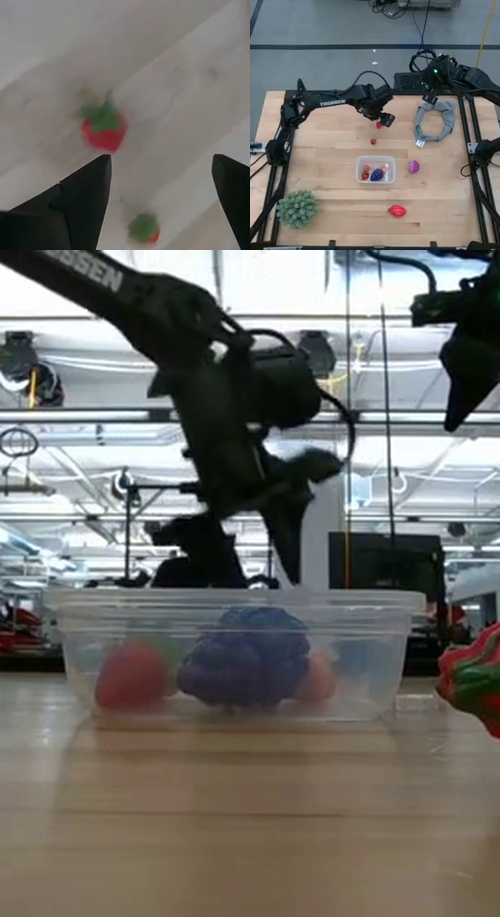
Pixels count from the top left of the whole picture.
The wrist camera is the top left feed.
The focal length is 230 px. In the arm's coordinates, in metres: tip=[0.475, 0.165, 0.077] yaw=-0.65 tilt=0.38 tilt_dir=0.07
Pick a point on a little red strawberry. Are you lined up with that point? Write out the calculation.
Little red strawberry: pixel (103, 130)
Going straight down, the gripper lands at: (128, 141)
Error right in the picture ≈ -0.023 m
Error up in the picture ≈ 0.012 m
Picture right, in the arm's axes = (cos(yaw), sin(yaw)) = (cos(-0.65), sin(-0.65)) = (0.796, -0.605)
Picture up, in the arm's axes = (-sin(yaw), cos(yaw)) = (0.605, 0.796)
Move = error right × picture right + error up × picture up = -0.023 × (0.796, -0.605) + 0.012 × (0.605, 0.796) = (-0.011, 0.023) m
Goal = tip + move = (0.475, 0.165) + (-0.011, 0.023) = (0.464, 0.188) m
Distance to move = √((-0.011)² + 0.023²) = 0.025 m
Lined up (within 0.02 m)? 0.025 ≥ 0.02, so no
